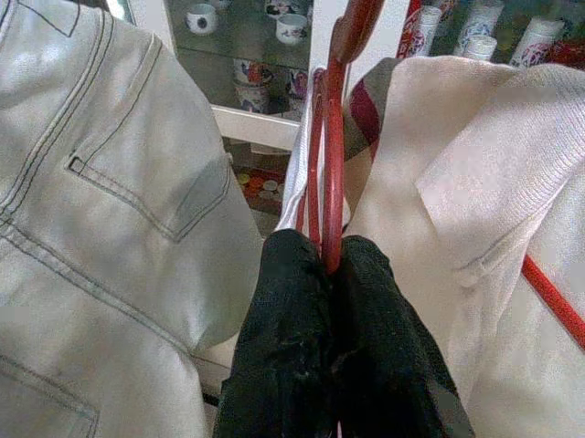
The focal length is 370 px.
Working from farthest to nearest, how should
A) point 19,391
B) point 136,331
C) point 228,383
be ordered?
point 136,331, point 19,391, point 228,383

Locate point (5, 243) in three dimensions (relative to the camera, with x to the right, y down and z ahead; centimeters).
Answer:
(-16.7, 1.6, 21.4)

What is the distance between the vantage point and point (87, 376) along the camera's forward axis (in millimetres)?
260

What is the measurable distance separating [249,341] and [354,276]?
2.5 cm

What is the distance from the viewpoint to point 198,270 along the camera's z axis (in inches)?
15.13

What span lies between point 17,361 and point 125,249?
3.88 inches

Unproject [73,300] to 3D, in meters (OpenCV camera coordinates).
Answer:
(-0.149, 0.058, 0.250)

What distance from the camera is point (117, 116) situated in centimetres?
26.9

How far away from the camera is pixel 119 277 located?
28.7 centimetres

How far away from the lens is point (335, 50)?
8.9 cm

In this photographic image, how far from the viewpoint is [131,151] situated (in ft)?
0.930

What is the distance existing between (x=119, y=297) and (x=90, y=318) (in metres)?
0.028

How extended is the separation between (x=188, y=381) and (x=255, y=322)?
1.114 ft

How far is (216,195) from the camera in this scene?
396mm

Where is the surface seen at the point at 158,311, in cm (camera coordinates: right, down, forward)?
(-12.1, 8.8, 33.4)

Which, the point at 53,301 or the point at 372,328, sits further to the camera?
the point at 53,301

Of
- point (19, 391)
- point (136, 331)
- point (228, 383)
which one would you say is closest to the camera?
point (228, 383)

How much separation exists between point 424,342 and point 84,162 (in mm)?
253

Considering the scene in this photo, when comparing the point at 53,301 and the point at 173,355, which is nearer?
the point at 53,301

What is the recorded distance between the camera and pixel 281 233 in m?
0.087

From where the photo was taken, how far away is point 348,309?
0.069 meters

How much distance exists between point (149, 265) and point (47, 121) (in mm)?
141

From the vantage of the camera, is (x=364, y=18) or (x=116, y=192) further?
(x=116, y=192)
